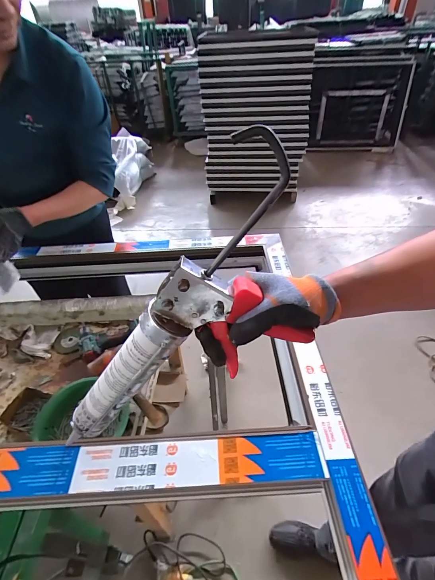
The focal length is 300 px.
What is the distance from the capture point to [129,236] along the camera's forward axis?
2562 millimetres

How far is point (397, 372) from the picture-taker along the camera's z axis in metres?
1.552

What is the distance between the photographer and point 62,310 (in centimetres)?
78.3

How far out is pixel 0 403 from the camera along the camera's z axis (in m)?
0.860

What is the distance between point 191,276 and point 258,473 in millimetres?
332

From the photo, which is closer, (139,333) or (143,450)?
(139,333)

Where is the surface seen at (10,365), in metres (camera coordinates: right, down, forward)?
(-0.662, 0.242, 0.948)

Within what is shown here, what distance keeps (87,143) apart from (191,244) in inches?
14.82

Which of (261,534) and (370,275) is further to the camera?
(261,534)

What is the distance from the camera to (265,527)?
3.600 ft

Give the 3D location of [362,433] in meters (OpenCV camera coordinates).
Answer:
(0.681, 0.674, 1.386)

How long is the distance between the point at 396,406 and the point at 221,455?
135.1 cm

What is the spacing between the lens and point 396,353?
1.619 meters

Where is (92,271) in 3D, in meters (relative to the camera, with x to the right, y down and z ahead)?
(-0.374, -0.057, 0.888)

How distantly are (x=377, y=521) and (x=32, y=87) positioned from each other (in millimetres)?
1013

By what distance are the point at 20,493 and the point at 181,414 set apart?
102.6 cm

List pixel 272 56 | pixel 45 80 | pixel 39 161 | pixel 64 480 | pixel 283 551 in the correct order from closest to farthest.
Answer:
pixel 64 480, pixel 45 80, pixel 39 161, pixel 283 551, pixel 272 56

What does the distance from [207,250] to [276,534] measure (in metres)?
1.028

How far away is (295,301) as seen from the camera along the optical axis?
28.7 cm

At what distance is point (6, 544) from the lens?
53.1 cm

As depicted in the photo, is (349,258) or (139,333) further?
(349,258)

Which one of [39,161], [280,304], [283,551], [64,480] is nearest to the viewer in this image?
[280,304]

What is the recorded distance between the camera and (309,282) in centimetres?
31.4
